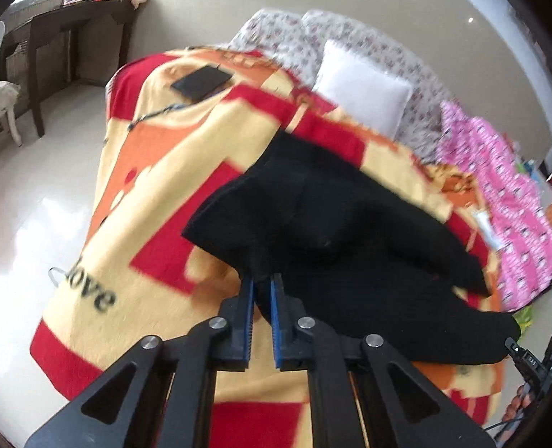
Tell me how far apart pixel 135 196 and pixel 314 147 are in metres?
0.210

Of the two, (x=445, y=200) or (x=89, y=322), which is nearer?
(x=89, y=322)

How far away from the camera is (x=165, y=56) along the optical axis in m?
0.438

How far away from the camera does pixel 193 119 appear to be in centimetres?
34.2

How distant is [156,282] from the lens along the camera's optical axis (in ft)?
0.478

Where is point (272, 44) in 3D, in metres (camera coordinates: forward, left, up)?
(0.714, -0.003, 0.764)

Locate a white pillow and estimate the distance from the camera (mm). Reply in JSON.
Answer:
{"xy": [361, 95], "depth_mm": 671}

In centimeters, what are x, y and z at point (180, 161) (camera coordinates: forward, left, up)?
(20.9, 9.9, 6.5)

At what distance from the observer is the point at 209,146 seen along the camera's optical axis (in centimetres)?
23.8

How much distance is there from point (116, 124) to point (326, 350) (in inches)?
21.54

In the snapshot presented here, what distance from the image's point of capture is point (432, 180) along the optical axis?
2.161 ft

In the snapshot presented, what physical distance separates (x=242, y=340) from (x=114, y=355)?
4.37 inches

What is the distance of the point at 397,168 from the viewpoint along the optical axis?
33.7 cm

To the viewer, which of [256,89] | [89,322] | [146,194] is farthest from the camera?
[256,89]

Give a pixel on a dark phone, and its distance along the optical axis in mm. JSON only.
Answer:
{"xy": [201, 82], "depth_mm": 379}

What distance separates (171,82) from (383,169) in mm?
448

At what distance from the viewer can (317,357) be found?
60mm

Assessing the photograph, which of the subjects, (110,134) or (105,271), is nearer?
(105,271)

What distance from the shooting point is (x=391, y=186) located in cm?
32.7

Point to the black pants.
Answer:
(343, 239)
